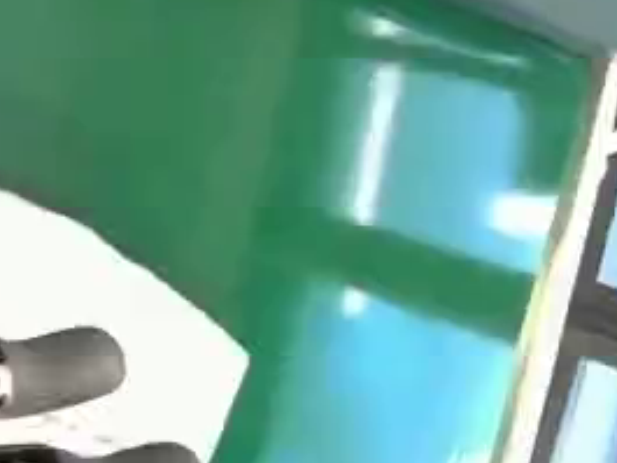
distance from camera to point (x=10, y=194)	0.317 meters.
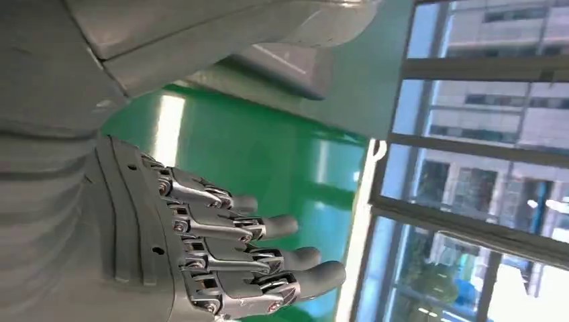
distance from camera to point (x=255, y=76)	0.320 meters.
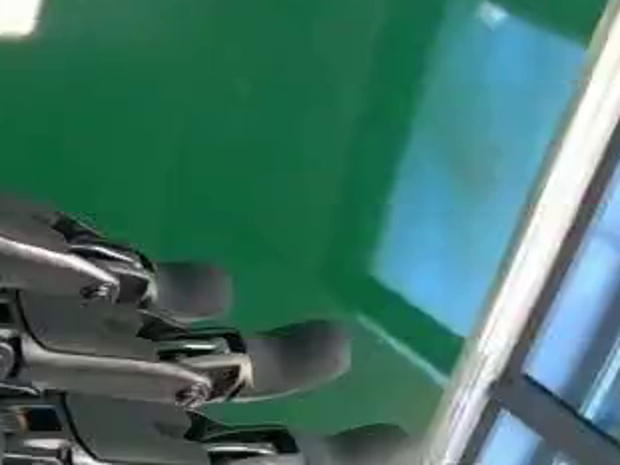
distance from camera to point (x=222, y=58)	0.389 meters.
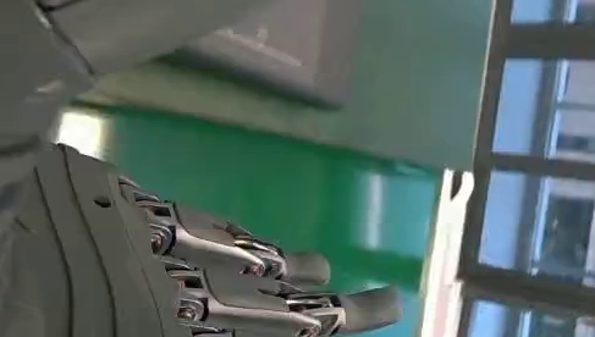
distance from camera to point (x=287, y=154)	0.466 meters.
